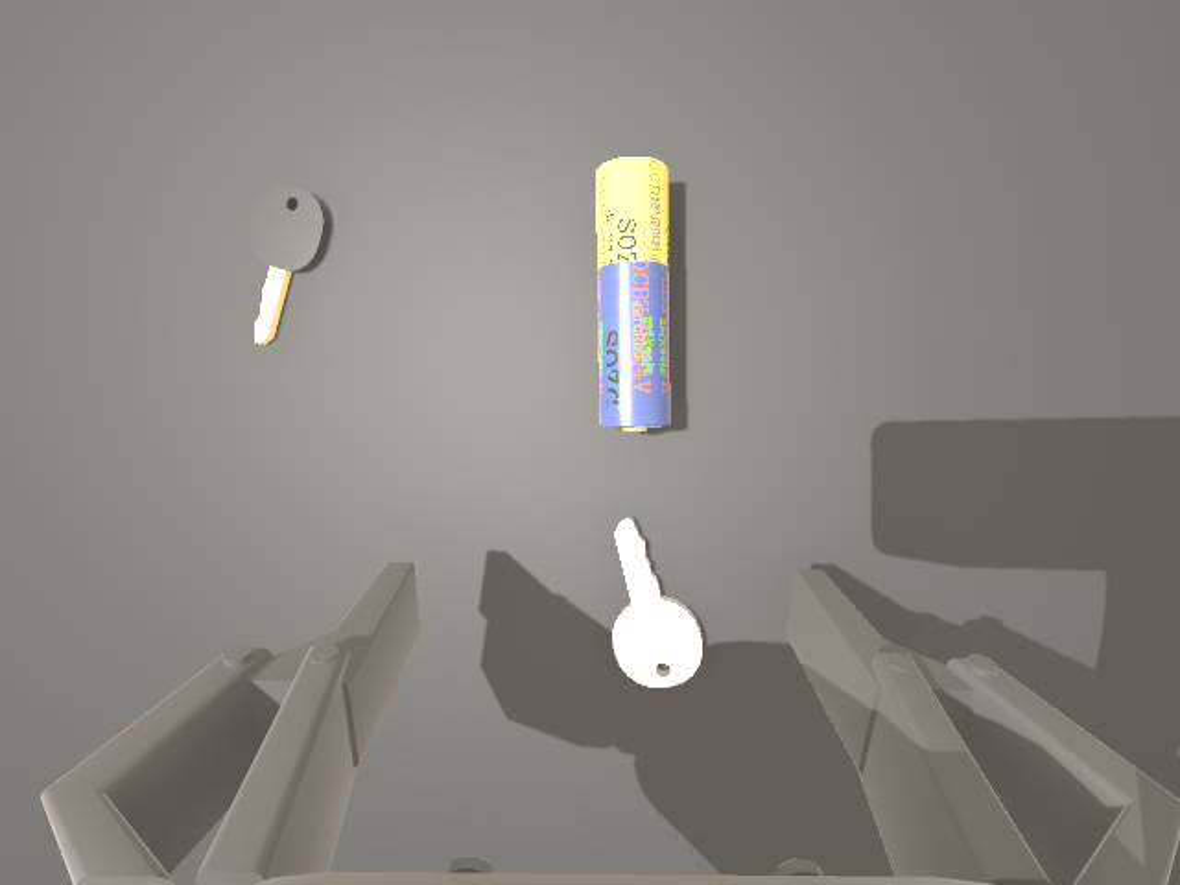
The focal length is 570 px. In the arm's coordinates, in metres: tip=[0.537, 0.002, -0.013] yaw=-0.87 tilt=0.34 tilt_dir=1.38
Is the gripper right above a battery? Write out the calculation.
Battery: pixel (633, 294)
Where the gripper would land: (618, 575)
Error right in the image ≈ 0.005 m
Error up in the image ≈ 0.074 m
Image right, in the arm's axes = (cos(yaw), sin(yaw)) = (cos(-0.87), sin(-0.87)) = (0.645, -0.764)
Image up, in the arm's axes = (-sin(yaw), cos(yaw)) = (0.764, 0.645)
Move = error right × image right + error up × image up = 0.005 × (0.645, -0.764) + 0.074 × (0.764, 0.645) = (0.060, 0.044) m
Target = tip + move = (0.537, 0.002) + (0.060, 0.044) = (0.597, 0.046) m
Distance to move = √(0.060² + 0.044²) = 0.074 m
Lined up (within 0.02 m)? 0.074 ≥ 0.02, so no
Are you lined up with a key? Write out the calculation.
Key: pixel (651, 622)
Where the gripper would land: (618, 575)
Error right in the image ≈ 0.010 m
Error up in the image ≈ -0.011 m
Image right, in the arm's axes = (cos(yaw), sin(yaw)) = (cos(-0.87), sin(-0.87)) = (0.645, -0.764)
Image up, in the arm's axes = (-sin(yaw), cos(yaw)) = (0.764, 0.645)
Move = error right × image right + error up × image up = 0.010 × (0.645, -0.764) + (-0.011) × (0.764, 0.645) = (-0.002, -0.015) m
Target = tip + move = (0.537, 0.002) + (-0.002, -0.015) = (0.535, -0.013) m
Distance to move = √((-0.002)² + (-0.015)²) = 0.015 m
Lined up (within 0.02 m)? 0.015 < 0.02, so yes
